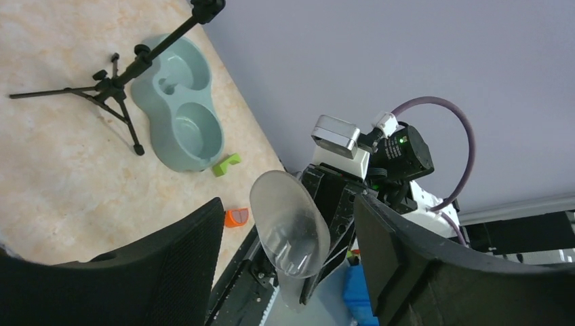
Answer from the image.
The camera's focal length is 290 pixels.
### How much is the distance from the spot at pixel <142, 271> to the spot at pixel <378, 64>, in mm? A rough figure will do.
779 millimeters

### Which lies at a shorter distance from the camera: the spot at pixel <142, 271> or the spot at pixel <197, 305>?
The spot at pixel <142, 271>

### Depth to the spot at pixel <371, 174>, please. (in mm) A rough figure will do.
351 millimeters

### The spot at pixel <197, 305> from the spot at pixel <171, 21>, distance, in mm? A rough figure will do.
751 millimeters

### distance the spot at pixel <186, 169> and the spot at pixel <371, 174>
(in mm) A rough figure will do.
393 millimeters

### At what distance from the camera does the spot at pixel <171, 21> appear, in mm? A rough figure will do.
692 millimeters

